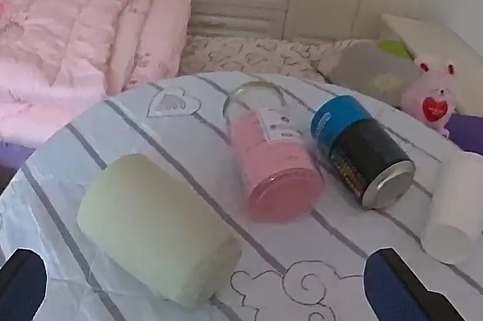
What's the minimum gripper opening that fits around the pink cup at (281, 177)? Tell me briefly. -> About 2.3in.
Farther one, the pink quilt at (10, 61) or the pink cup at (281, 177)? Answer in a sentence. -> The pink quilt is further.
Now find how far the white cup at (469, 179) is from the pink cup at (281, 177). Tell me briefly. -> Straight line: 7.2in.
Could you estimate how far the white cup at (469, 179) is from the camera? Tell me briefly. -> Roughly 11.5in from the viewpoint.
